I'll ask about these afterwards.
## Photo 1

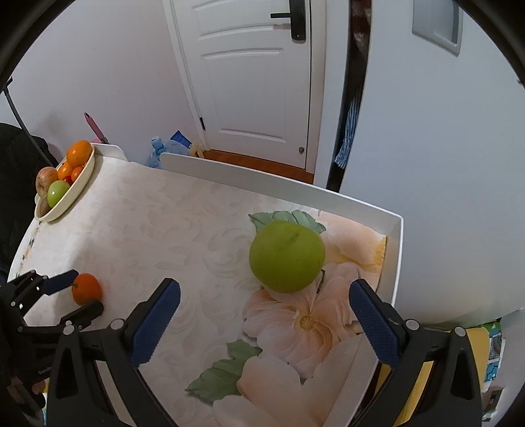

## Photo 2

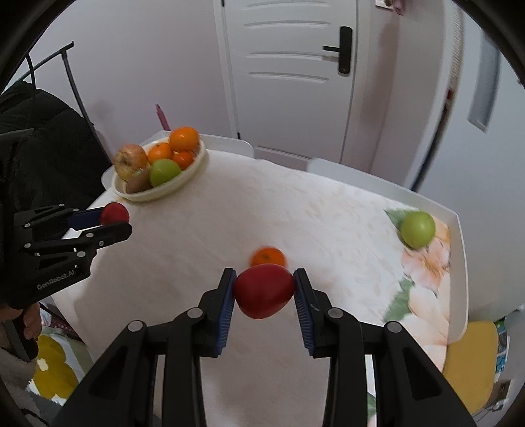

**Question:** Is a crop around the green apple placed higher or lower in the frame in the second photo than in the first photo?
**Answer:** Higher.

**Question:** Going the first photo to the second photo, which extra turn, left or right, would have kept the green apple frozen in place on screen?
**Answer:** Left.

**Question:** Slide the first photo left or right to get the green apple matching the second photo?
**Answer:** Left.

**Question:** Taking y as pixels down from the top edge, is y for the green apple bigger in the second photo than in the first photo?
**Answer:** No.

